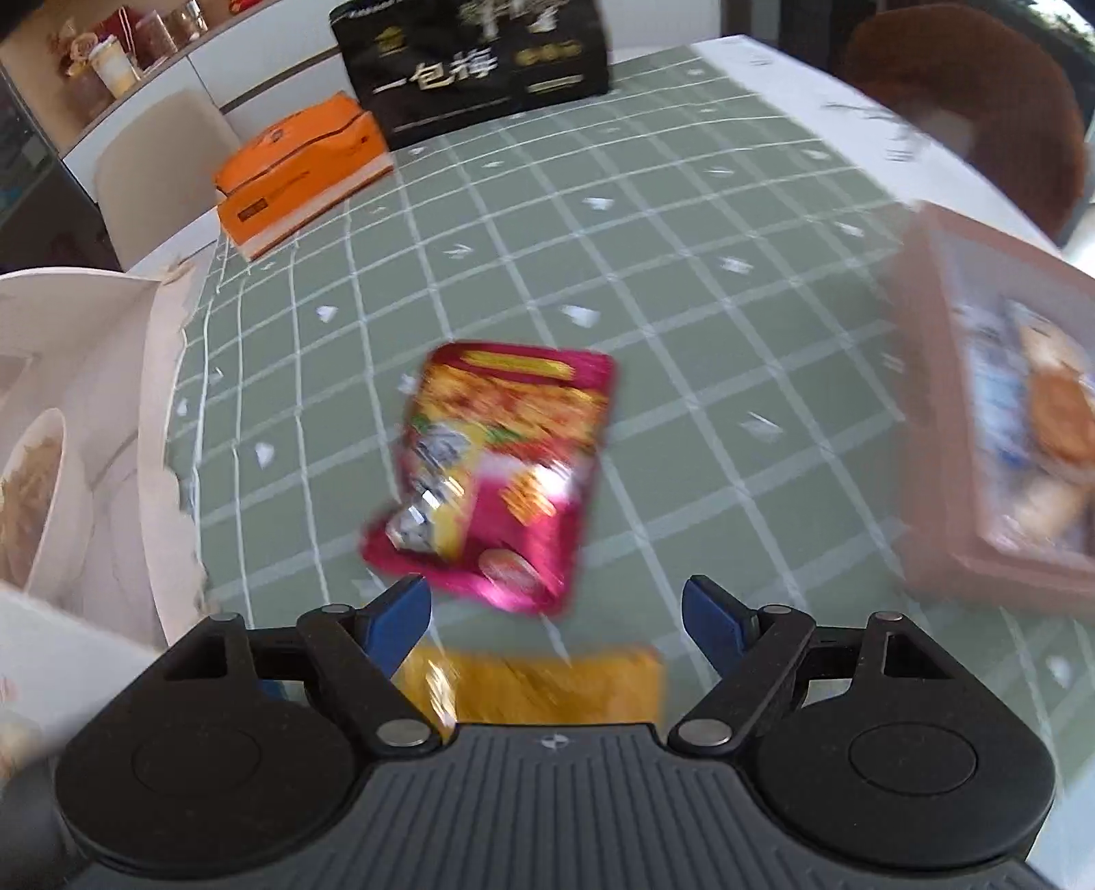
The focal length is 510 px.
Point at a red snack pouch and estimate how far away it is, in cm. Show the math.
Location: (504, 428)
Edge pixels: (398, 448), (589, 490)
Size in pixels = sqrt((589 - 398)^2 + (490 - 448)^2) = 196 px
Real size: about 9.3 cm
Distance = focal length * real size / size in pixels = 510 * 9.3 / 196 = 24.2 cm
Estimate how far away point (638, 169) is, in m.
0.33
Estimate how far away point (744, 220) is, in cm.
29.2
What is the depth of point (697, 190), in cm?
31.1
